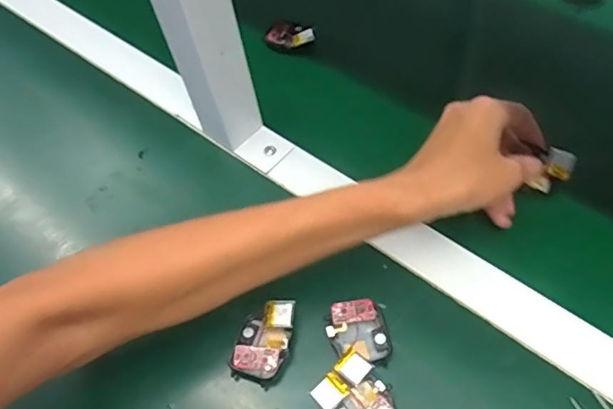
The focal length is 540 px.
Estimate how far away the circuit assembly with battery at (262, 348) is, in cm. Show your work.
Edge pixels: (286, 299), (252, 380)
Real size: about 6.1 cm
Size in pixels = sqrt((286 - 252)^2 + (380 - 299)^2) = 88 px
Distance from the camera = focal length * real size / size in pixels = 540 * 6.1 / 88 = 37.4 cm
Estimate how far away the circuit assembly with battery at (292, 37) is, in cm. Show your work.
Edge pixels: (262, 38), (315, 38)
Real size: about 5.5 cm
Size in pixels = 315 - 262 = 53 px
Distance from the camera = focal length * real size / size in pixels = 540 * 5.5 / 53 = 56.0 cm
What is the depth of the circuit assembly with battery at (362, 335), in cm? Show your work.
Edge pixels: (325, 331), (389, 331)
Real size: about 4.4 cm
Size in pixels = 389 - 325 = 64 px
Distance from the camera = focal length * real size / size in pixels = 540 * 4.4 / 64 = 37.1 cm
